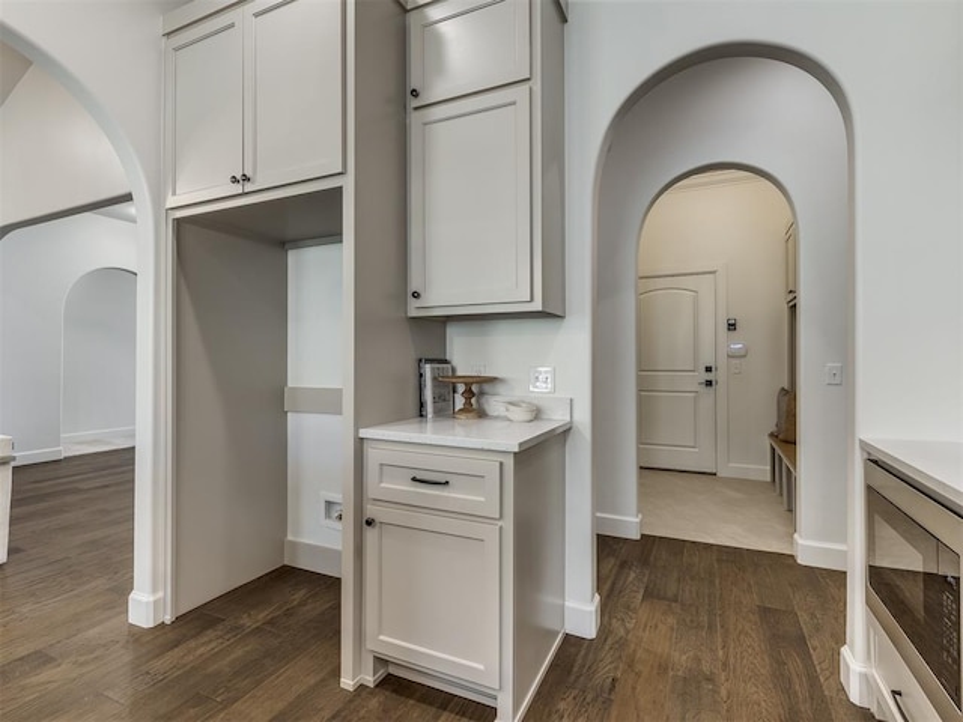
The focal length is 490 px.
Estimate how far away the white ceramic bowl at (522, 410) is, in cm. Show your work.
Edges: (505, 411), (538, 412)
True size ~ 13.7 cm
Apparent size = sqrt((538 - 505)**2 + (412 - 411)**2) = 33 px
Distance from the camera = focal length * true size / apparent size = 490 * 13.7 / 33 = 203.4 cm
